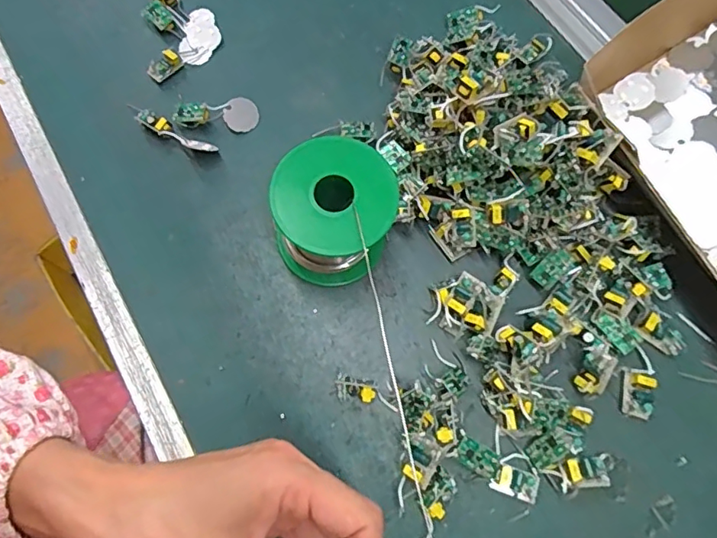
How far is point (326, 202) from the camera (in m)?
0.288
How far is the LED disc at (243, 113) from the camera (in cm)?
38.5
